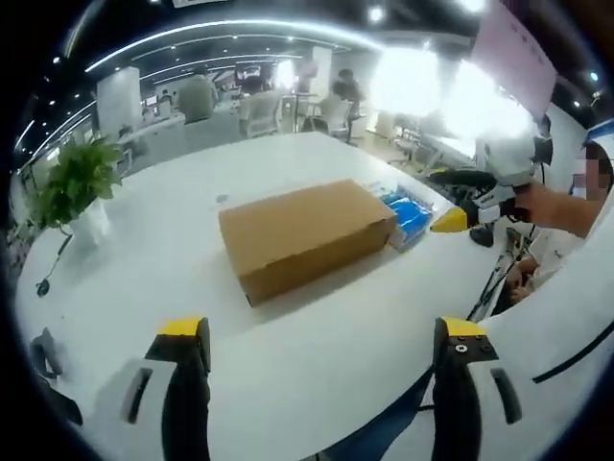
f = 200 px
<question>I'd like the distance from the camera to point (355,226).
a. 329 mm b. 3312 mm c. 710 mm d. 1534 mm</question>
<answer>a</answer>
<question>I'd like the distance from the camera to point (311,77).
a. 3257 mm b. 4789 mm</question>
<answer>a</answer>
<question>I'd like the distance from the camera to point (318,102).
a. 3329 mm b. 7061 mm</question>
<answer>a</answer>
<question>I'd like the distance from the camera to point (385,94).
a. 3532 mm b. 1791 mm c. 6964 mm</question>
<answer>a</answer>
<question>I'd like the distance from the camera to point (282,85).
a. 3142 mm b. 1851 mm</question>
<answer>a</answer>
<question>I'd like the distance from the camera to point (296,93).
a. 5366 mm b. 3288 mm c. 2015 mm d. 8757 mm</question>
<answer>b</answer>
